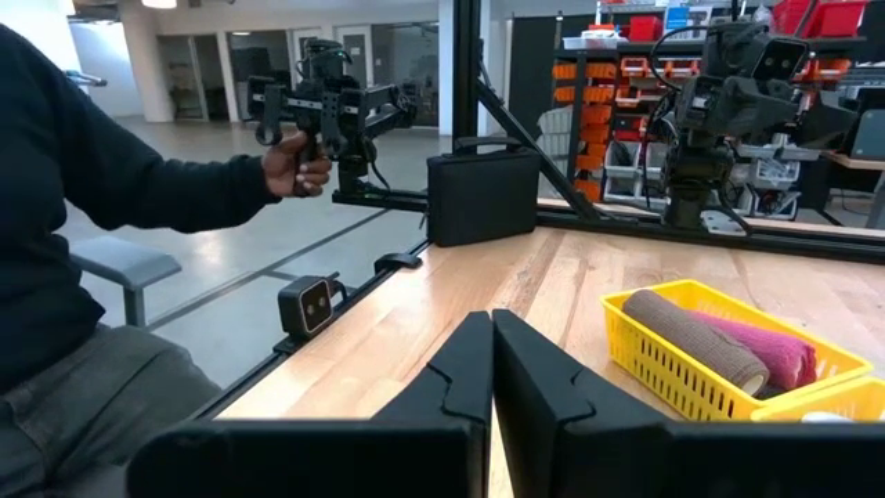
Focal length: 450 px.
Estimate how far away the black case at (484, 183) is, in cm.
73.1
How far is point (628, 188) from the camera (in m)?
2.367
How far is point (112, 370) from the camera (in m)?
0.438
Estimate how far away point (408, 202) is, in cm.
87.1
